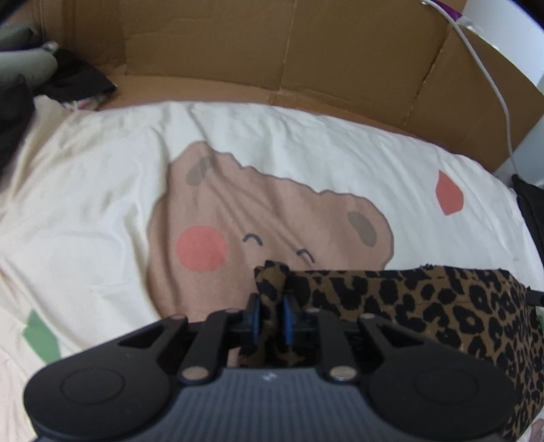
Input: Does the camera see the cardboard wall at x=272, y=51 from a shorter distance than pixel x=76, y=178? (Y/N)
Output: N
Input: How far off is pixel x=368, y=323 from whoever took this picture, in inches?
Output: 3.2 inches
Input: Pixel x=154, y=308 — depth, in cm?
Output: 13.9 centimeters
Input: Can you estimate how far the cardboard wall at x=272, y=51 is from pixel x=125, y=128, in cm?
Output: 23.3 centimeters
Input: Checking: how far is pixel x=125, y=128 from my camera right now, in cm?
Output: 22.0 centimeters
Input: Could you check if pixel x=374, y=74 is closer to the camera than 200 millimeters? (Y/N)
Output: N
